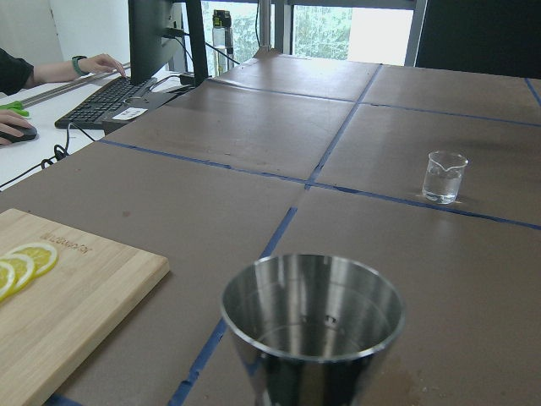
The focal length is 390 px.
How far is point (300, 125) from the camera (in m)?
0.78
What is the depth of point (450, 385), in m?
0.32
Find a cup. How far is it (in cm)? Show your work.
Position in the image: (445, 167)
Edges: (426, 173), (460, 180)
Size in pixels = sqrt((460 - 426)**2 + (180 - 173)**2) = 35 px
True size ~ 4.5 cm
Depth = focal length * true size / size in pixels = 390 * 4.5 / 35 = 50.1 cm
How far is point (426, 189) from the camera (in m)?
0.56
